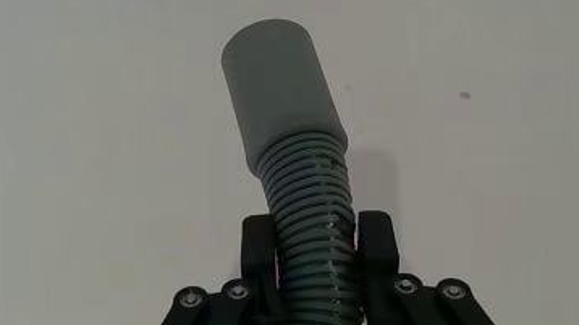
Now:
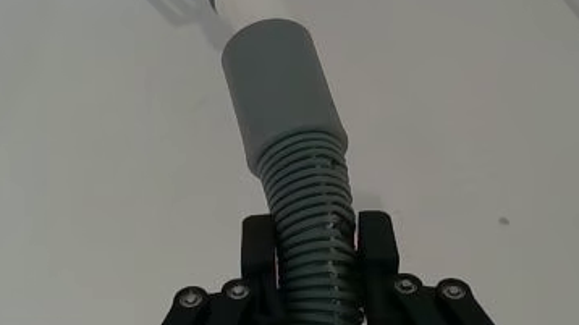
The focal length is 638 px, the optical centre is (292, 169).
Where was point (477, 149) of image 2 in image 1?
[430, 21]
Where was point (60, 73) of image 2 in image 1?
out of view
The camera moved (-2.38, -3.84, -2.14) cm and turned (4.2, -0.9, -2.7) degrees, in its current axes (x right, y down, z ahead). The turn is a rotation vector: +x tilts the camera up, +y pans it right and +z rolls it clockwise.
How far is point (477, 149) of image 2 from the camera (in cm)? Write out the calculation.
Same point in image 1: (430, 21)
Lens distortion: small
With the camera's turn undone = (430, 21) rotated by (-4.2, 0.9, 2.7) degrees = (444, 76)
Disparity in y = 76 - 149 = -73 px
Pixels from centre = 76 - 169 = -93 px
Depth = (focal length * move down - pixels from centre * move ahead) / disparity = (638 * (-3.84) - (-93) * (-2.14)) / (-73) = (-2449.92 - 199.02) / (-73) = -2648.94 / (-73) = 36.3 cm
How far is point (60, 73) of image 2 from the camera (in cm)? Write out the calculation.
Same point in image 1: out of view, so can't triangulate
Depth: about 34.9 cm
